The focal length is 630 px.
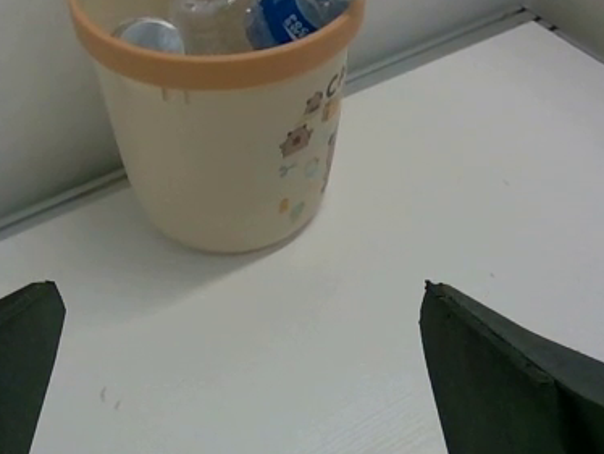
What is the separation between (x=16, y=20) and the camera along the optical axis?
1.859 feet

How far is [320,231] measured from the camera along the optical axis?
0.656m

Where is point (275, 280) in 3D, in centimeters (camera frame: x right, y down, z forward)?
(-2.7, 5.1, 61.4)

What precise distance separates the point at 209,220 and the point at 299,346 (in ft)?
0.463

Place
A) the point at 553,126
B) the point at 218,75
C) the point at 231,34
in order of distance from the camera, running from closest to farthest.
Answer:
the point at 218,75
the point at 231,34
the point at 553,126

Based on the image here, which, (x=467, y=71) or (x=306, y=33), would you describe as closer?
(x=306, y=33)

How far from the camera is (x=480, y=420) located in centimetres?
11.1

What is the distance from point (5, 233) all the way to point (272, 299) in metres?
0.296

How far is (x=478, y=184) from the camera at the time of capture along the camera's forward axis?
0.707 meters

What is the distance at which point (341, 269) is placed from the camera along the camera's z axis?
625 mm

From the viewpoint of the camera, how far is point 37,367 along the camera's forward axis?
134 millimetres

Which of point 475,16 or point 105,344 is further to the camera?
point 475,16

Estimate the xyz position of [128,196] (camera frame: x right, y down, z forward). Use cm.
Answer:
(-19.0, -3.3, 68.0)

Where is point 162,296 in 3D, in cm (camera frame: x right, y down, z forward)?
(-13.3, 6.6, 59.7)

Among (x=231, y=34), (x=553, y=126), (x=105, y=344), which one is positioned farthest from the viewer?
(x=553, y=126)

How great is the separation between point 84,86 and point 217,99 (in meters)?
0.255

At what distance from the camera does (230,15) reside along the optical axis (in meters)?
0.453

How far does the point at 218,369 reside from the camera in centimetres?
55.0

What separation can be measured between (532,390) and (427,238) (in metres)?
0.571

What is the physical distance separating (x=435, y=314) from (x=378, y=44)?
2.577ft

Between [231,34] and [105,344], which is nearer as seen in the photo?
[231,34]

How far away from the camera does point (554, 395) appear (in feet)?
0.276

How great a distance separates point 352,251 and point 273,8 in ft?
0.837
